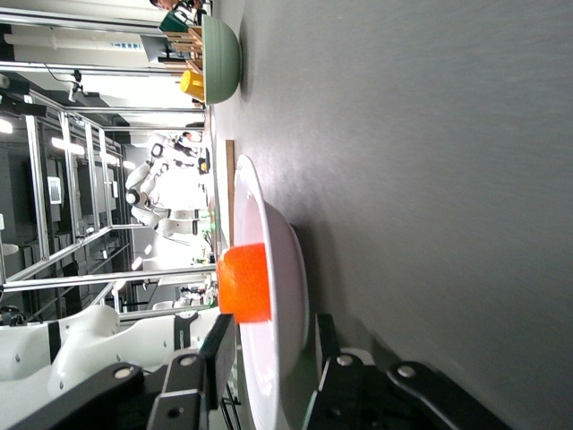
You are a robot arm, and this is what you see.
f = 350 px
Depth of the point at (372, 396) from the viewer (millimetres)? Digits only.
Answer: 106
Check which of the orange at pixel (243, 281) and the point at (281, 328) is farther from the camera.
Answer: orange at pixel (243, 281)
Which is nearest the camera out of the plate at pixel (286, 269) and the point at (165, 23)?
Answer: plate at pixel (286, 269)
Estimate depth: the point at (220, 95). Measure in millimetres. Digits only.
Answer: 538
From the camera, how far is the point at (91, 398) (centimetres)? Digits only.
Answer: 9.8
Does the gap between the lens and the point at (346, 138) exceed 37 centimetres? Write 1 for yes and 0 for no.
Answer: 0
